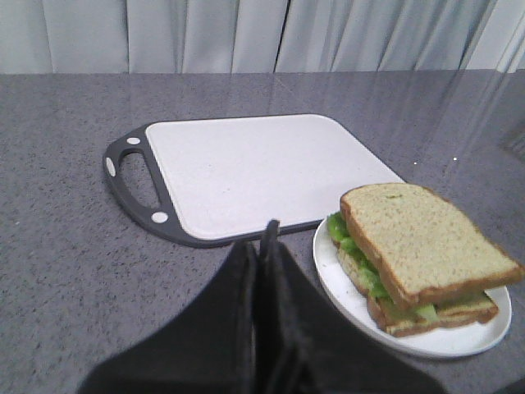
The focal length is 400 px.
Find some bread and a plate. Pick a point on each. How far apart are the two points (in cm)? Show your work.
Bread: at (432, 258), depth ≈ 33.2 cm
Plate: at (474, 338), depth ≈ 34.5 cm
Gap in the image plane ≈ 8.2 cm
Depth gap = 34.5 - 33.2 = 1.3 cm
Total distance = √(gap in the image plane² + depth gap²) = √(8.2² + 1.3²) = 8.3 cm
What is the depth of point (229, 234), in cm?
39.9
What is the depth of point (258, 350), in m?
0.098
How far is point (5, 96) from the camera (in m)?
0.558
